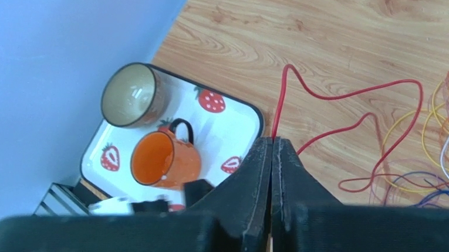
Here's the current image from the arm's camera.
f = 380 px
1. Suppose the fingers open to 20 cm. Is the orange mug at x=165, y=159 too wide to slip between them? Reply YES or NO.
NO
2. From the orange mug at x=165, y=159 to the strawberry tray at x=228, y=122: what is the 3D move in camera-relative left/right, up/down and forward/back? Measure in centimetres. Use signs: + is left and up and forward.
[-10.2, 6.1, 3.5]
